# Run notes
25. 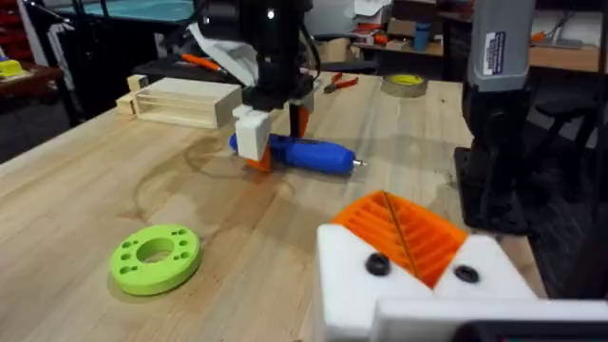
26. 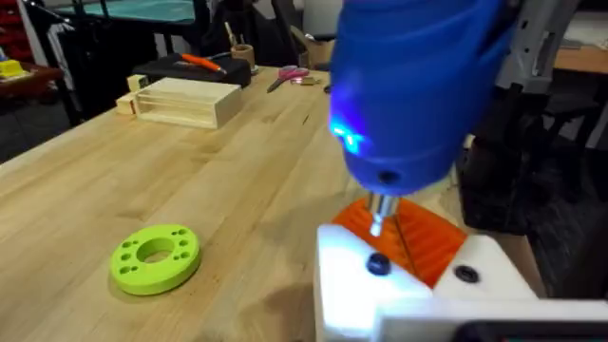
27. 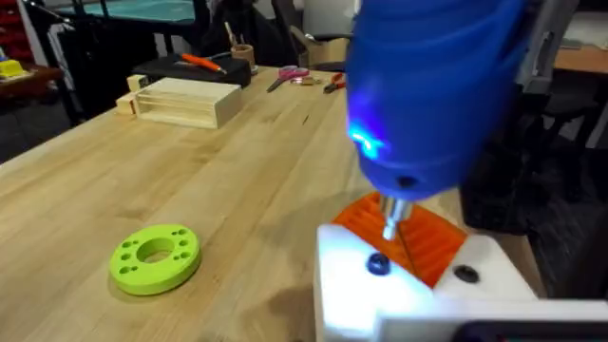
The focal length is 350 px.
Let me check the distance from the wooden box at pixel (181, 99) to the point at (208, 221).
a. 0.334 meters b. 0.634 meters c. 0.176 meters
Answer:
a
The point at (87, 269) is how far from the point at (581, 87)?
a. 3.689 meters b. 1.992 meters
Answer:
b
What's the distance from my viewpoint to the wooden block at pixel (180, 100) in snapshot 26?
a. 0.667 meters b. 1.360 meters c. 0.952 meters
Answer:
a
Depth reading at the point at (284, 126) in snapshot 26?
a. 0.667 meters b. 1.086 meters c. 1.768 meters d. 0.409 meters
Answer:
a
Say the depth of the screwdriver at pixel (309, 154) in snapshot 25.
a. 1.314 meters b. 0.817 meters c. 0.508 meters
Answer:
c
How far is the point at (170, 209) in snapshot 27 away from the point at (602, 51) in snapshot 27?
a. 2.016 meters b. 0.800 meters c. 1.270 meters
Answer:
a
